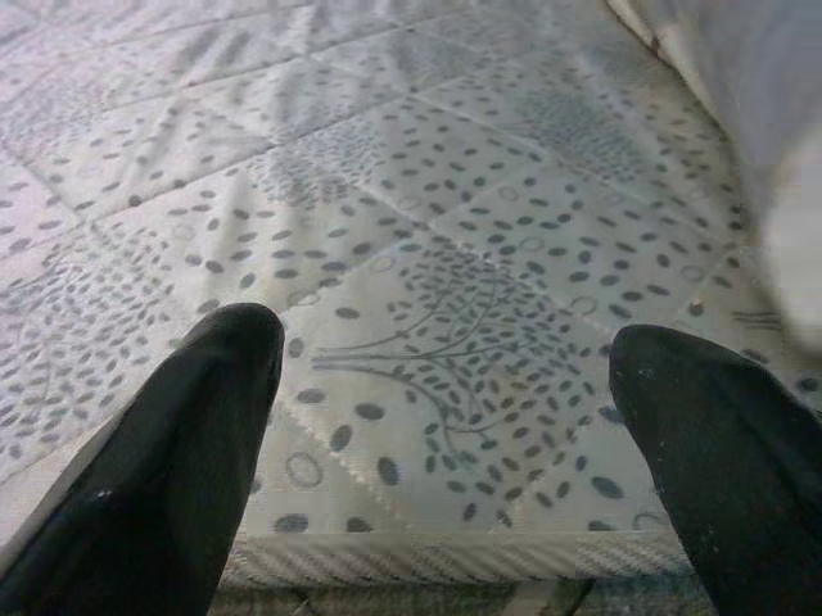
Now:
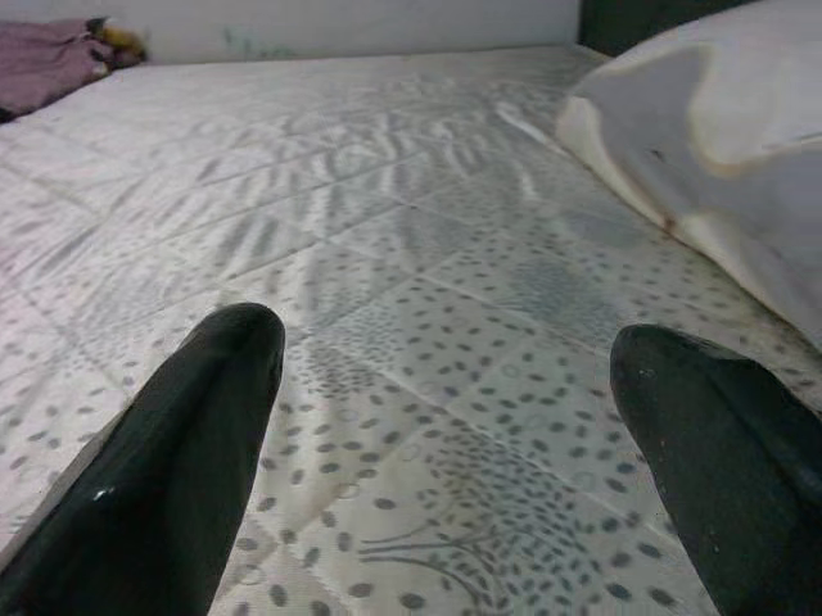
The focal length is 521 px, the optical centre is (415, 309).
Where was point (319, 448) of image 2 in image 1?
[275, 254]
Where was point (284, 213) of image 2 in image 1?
[259, 27]
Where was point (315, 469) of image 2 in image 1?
[269, 274]
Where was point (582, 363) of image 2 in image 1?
[592, 192]
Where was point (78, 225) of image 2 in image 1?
[10, 22]
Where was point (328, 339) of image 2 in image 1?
[298, 150]
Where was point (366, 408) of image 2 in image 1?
[335, 218]
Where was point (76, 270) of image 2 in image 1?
[4, 66]
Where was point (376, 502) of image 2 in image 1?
[338, 311]
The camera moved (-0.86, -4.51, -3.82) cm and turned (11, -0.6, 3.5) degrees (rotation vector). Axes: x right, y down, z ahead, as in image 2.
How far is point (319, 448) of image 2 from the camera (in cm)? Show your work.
In image 1: (275, 254)
Lens distortion: small
Without the rotation = (275, 254) rotated by (-11, 0.6, -3.5) degrees = (281, 363)
Disparity in y = 363 - 448 = -85 px
Pixels from centre = 363 - 309 = 54 px
Depth = (focal length * move down - pixels from centre * move ahead) / disparity = (521 * (-4.51) - 54 * (-3.82)) / (-85) = (-2349.71 - (-206.28)) / (-85) = -2143.43 / (-85) = 25.2 cm
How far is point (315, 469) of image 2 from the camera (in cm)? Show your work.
In image 1: (269, 274)
Lens distortion: small
Without the rotation = (269, 274) rotated by (-11, 0.6, -3.5) degrees = (275, 383)
Disparity in y = 383 - 469 = -86 px
Pixels from centre = 383 - 309 = 74 px
Depth = (focal length * move down - pixels from centre * move ahead) / disparity = (521 * (-4.51) - 74 * (-3.82)) / (-86) = (-2349.71 - (-282.68)) / (-86) = -2067.03 / (-86) = 24.0 cm
